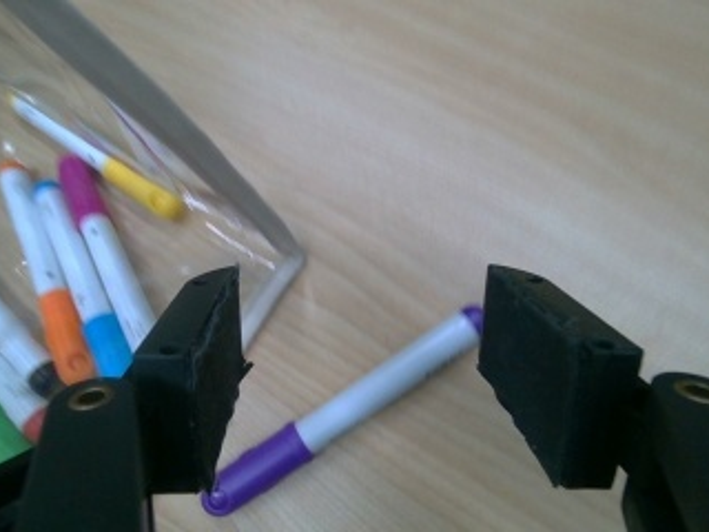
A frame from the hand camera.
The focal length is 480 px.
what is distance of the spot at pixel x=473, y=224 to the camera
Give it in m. Roughly 0.223 meters
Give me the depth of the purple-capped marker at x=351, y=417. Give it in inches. Roughly 7.5 inches
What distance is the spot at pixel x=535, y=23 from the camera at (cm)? Roughly 25.6 centimeters
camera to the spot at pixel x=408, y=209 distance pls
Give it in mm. Roughly 228 millimeters
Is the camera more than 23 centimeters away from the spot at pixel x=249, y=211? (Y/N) N
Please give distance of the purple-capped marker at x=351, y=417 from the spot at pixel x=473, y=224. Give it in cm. Roughly 10.1 centimeters
